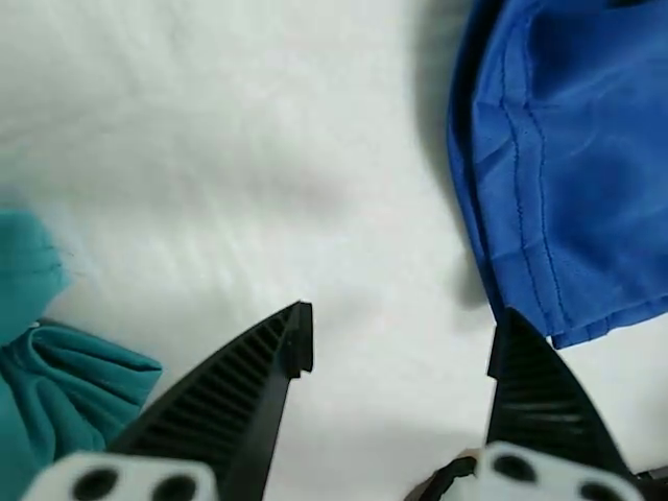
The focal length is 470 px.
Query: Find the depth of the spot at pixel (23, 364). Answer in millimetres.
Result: 161 millimeters.
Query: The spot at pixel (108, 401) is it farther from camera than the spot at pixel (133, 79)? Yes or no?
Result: Yes.
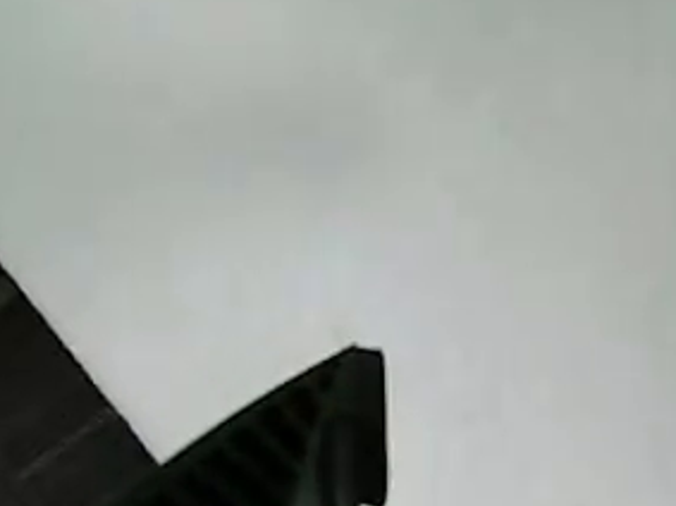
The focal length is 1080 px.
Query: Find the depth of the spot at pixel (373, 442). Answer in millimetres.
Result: 124 millimeters.
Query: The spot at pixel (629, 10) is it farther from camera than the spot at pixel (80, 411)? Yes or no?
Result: No.
